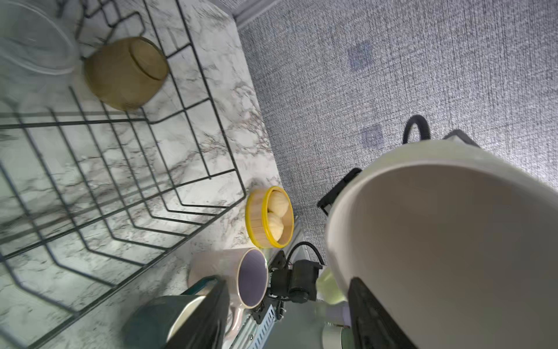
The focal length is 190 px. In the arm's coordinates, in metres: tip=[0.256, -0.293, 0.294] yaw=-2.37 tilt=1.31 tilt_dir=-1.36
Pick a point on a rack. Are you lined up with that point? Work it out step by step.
Rack: pixel (144, 210)
Where the gripper would land if it went straight down: (52, 289)
Gap right in the picture ≈ 0.059 m
Gap up in the picture ≈ 0.100 m
Picture right, in the arm's axes = (cos(yaw), sin(yaw)) = (cos(-2.37), sin(-2.37)) = (-0.717, -0.697)
Picture up, in the arm's axes = (-sin(yaw), cos(yaw)) = (0.697, -0.717)
Move = gap right × picture right + gap up × picture up = 0.059 × (-0.717, -0.697) + 0.100 × (0.697, -0.717) = (0.027, -0.113) m
Goal = tip + move = (0.256, -0.293) + (0.027, -0.113) = (0.283, -0.406) m
Length of the move = √(0.027² + (-0.113)²) = 0.116 m
Lined up (within 0.02 m)? 0.116 ≥ 0.02, so no
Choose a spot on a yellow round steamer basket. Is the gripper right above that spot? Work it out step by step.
Yellow round steamer basket: pixel (262, 239)
Where the gripper would land if it went straight down: (52, 289)
Gap right in the picture ≈ 0.328 m
Gap up in the picture ≈ 0.104 m
Picture right, in the arm's axes = (cos(yaw), sin(yaw)) = (cos(-2.37), sin(-2.37)) = (-0.717, -0.697)
Picture up, in the arm's axes = (-sin(yaw), cos(yaw)) = (0.697, -0.717)
Move = gap right × picture right + gap up × picture up = 0.328 × (-0.717, -0.697) + 0.104 × (0.697, -0.717) = (-0.163, -0.303) m
Goal = tip + move = (0.256, -0.293) + (-0.163, -0.303) = (0.093, -0.596) m
Length of the move = √((-0.163)² + (-0.303)²) = 0.344 m
Lined up (within 0.02 m)? 0.344 ≥ 0.02, so no
